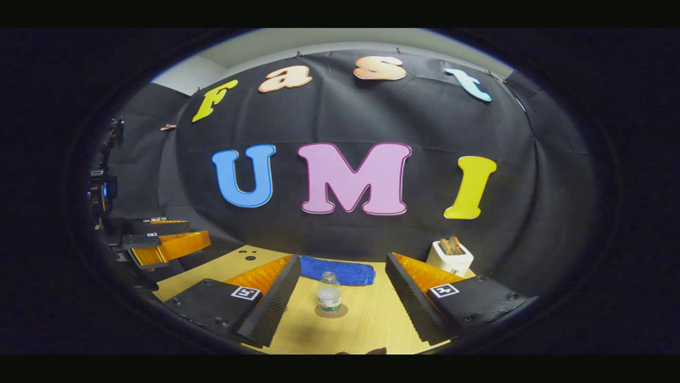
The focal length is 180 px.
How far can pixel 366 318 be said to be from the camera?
382mm

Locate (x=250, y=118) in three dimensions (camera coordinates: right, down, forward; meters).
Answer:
(-0.377, -0.351, 0.584)

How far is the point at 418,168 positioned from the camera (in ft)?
1.955

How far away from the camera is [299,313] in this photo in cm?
39.7

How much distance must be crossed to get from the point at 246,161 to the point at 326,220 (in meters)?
0.441

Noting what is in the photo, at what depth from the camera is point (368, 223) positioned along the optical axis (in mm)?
682

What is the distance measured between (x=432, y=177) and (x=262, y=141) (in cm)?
69.6

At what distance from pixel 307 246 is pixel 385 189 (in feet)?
1.446

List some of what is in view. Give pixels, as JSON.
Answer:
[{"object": "folded blue towel", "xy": [340, 270]}, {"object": "white toaster", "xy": [452, 260]}, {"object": "clear water bottle", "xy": [329, 293]}]

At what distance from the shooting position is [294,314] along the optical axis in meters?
0.388

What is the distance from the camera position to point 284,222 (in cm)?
69.6

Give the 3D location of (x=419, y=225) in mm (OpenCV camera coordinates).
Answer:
(333, 160, 647)

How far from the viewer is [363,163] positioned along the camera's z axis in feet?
2.018

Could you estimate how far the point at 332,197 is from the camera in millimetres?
660

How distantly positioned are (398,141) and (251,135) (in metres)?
0.587
